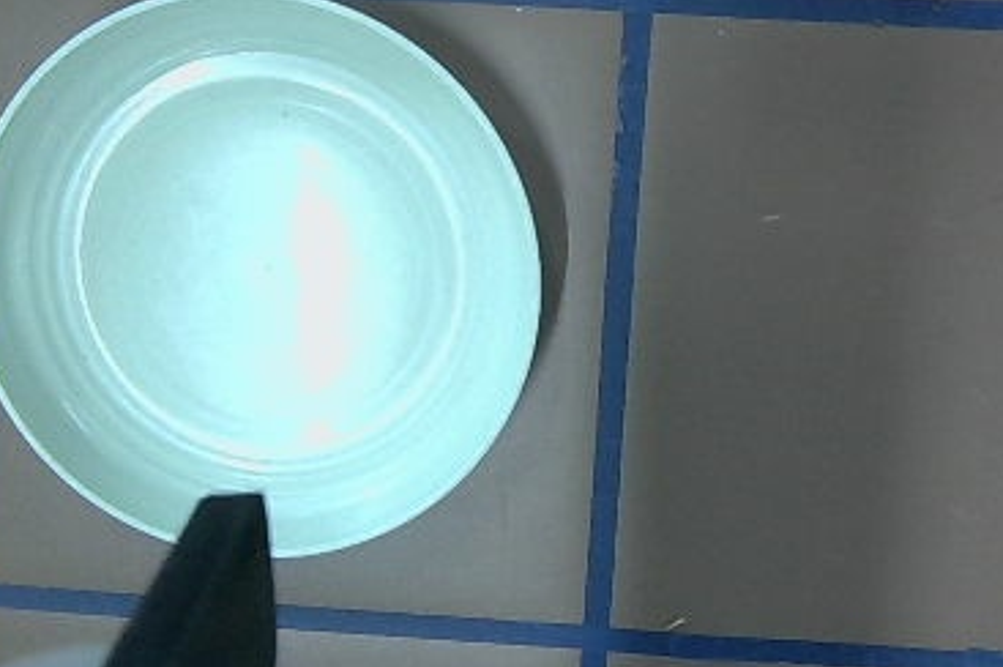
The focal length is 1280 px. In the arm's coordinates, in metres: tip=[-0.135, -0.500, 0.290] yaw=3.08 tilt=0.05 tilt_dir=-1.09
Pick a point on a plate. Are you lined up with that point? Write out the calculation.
Plate: at (252, 269)
Spot straight below the gripper: (635, 186)
Offset right in the image ≈ -0.134 m
Offset up in the image ≈ -0.027 m
Image right, in the arm's axes = (cos(yaw), sin(yaw)) = (cos(3.08), sin(3.08)) = (-0.998, 0.062)
Image up, in the arm's axes = (-sin(yaw), cos(yaw)) = (-0.062, -0.998)
Move = offset right × image right + offset up × image up = -0.134 × (-0.998, 0.062) + (-0.027) × (-0.062, -0.998) = (0.135, 0.019) m
New position = tip + move = (-0.135, -0.500) + (0.135, 0.019) = (0.000, -0.481) m
Distance to move = √(0.135² + 0.019²) = 0.136 m
Lined up (within 0.02 m)? 0.136 ≥ 0.02, so no
